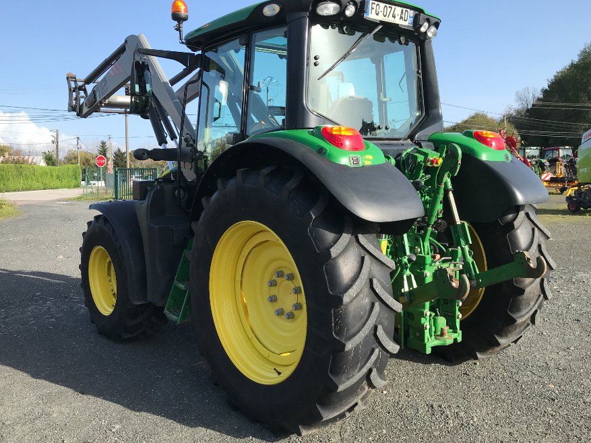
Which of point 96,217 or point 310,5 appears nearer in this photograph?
point 310,5

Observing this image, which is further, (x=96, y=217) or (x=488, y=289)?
(x=96, y=217)

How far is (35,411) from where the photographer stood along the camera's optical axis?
118 inches

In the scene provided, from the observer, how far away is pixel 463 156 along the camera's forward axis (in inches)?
130

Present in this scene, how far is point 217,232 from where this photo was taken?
9.81 ft

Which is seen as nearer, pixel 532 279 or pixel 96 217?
pixel 532 279

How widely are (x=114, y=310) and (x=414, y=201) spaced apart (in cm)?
282

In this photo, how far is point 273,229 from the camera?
103 inches

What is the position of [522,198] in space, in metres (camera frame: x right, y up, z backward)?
(1.42, 0.15, -3.10)

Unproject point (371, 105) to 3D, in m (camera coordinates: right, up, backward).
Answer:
(0.52, 0.79, -3.38)

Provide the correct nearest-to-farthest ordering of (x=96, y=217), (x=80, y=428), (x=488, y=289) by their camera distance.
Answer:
(x=80, y=428) → (x=488, y=289) → (x=96, y=217)

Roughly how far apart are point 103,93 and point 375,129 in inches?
176

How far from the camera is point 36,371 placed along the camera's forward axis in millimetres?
3595

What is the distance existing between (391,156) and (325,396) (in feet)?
4.93

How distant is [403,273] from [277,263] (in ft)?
2.45

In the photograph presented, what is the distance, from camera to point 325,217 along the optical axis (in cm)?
246

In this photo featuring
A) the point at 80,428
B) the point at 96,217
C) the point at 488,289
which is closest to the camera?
the point at 80,428

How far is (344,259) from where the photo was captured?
2388mm

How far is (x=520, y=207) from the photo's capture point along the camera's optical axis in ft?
10.5

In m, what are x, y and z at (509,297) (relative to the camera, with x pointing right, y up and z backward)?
(1.42, -0.51, -3.30)

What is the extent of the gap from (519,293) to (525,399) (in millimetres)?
650

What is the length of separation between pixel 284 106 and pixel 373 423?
6.35 ft

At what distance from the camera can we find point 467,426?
9.01ft
